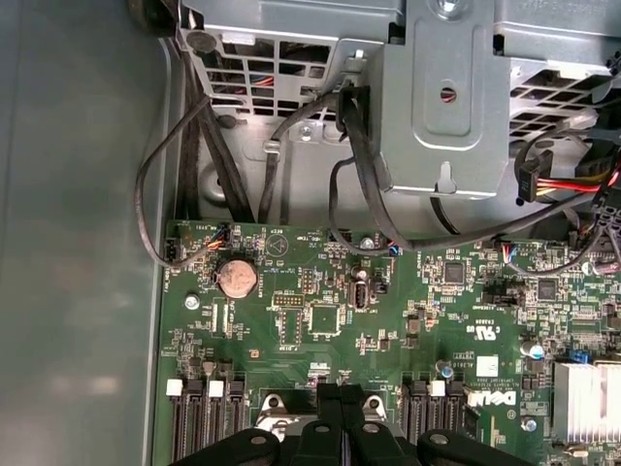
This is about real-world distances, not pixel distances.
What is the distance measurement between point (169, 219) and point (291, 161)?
7.8cm

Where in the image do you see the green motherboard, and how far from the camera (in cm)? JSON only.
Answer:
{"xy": [319, 321], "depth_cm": 21.3}

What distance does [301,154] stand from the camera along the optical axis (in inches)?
9.11

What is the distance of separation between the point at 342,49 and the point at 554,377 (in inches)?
8.59

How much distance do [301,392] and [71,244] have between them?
14.3 cm

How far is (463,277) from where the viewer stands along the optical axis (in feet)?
0.726

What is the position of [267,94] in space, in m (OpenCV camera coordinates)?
(-0.022, -0.071, 0.191)

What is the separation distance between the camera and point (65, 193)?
0.366ft

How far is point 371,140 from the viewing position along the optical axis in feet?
0.490

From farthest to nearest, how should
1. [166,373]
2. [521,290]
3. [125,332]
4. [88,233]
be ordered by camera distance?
[521,290], [166,373], [125,332], [88,233]

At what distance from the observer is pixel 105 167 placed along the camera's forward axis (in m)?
0.137

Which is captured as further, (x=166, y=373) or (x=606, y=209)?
(x=166, y=373)

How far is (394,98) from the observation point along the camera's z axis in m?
0.136

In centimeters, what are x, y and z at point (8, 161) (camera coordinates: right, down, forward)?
(-6.9, -1.7, 8.6)

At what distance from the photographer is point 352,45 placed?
0.458 ft

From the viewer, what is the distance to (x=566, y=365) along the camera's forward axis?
0.218m

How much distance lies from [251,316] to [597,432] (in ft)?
0.676

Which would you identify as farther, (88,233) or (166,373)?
(166,373)
